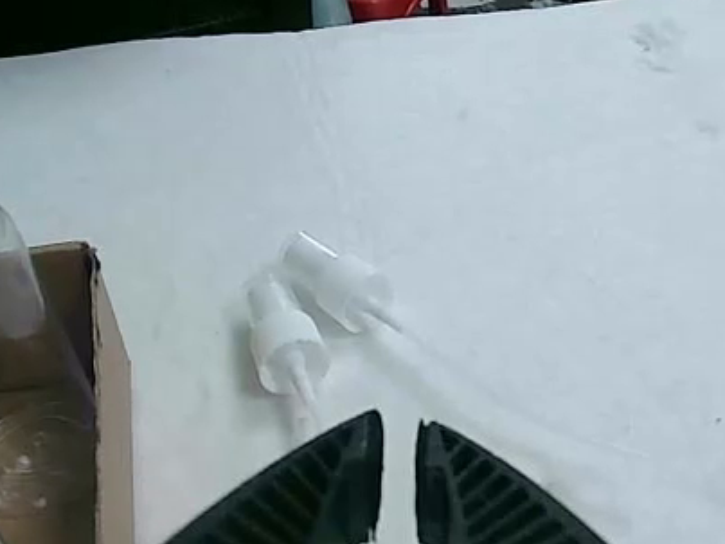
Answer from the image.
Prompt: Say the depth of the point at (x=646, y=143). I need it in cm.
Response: 39.5

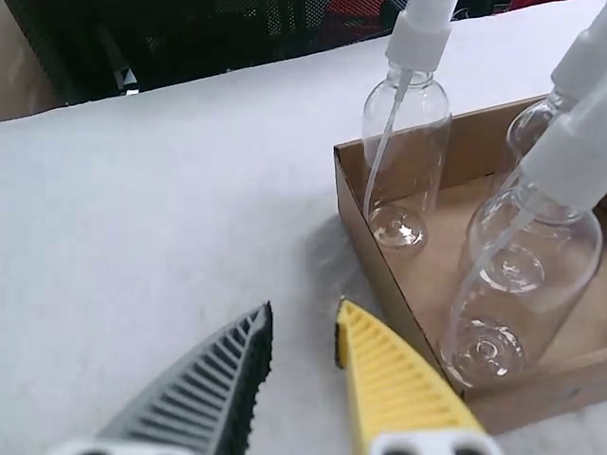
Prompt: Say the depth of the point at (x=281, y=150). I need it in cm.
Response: 33.7

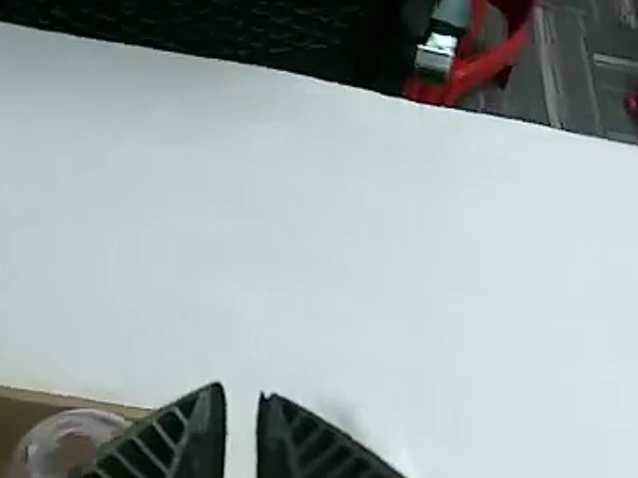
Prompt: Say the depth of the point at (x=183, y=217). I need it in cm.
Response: 41.3

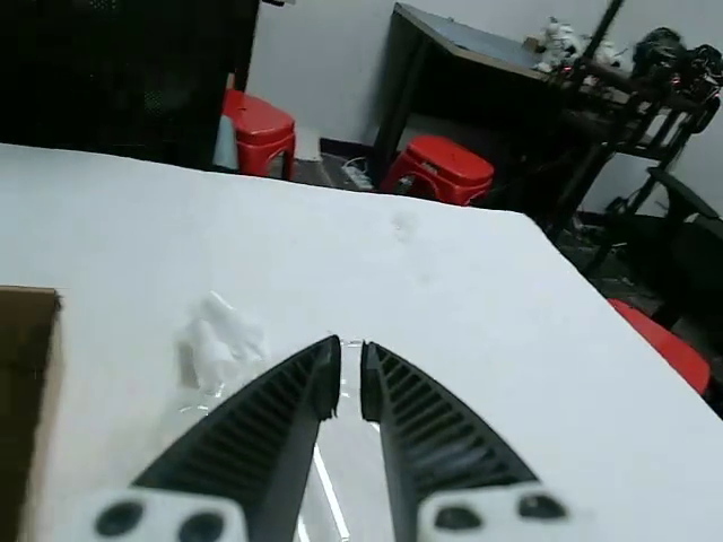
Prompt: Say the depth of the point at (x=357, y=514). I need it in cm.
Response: 28.9

